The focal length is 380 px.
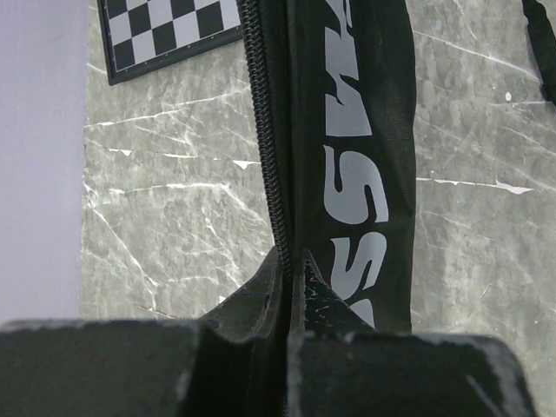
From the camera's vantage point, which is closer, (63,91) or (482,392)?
(482,392)

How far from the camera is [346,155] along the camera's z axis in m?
0.17

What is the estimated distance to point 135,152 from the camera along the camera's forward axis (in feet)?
1.80

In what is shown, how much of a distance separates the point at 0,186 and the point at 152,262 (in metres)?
0.21

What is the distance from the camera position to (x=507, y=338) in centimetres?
34.5

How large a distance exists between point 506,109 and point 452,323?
21.7 cm

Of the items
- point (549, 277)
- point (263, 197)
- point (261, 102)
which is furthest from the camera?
point (263, 197)

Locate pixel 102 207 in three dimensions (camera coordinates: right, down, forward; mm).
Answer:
(-264, -2, 587)

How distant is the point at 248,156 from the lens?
1.527ft

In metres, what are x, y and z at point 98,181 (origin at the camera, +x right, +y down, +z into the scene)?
(-0.268, -0.041, 0.586)

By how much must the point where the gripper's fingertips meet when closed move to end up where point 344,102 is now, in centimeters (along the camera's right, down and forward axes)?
(2.3, -6.6, 1.9)

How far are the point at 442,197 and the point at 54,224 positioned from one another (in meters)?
0.54

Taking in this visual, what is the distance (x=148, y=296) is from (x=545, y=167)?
515 mm

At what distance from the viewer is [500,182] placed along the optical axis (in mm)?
341

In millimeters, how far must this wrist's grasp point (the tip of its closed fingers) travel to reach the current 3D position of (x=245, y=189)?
327

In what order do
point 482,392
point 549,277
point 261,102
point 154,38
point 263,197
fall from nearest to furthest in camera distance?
point 482,392
point 261,102
point 549,277
point 263,197
point 154,38

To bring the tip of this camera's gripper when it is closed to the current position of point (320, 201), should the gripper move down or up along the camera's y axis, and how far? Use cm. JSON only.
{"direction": "up", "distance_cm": 2.1}

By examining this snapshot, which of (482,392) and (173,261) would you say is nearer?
(482,392)

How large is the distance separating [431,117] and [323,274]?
27.2cm

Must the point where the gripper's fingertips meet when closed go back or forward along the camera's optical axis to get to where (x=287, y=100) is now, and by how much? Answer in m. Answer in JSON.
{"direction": "back", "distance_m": 0.030}

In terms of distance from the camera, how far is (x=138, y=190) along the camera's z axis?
0.55 m

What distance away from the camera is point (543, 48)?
1.031ft

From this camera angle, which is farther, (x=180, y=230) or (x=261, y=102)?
(x=180, y=230)

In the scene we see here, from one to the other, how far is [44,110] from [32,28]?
0.343 ft

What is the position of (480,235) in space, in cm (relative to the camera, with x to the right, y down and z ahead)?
(19.9, 2.7, 35.1)

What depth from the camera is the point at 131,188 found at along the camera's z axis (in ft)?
1.83

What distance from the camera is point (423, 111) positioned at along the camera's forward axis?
1.212 feet
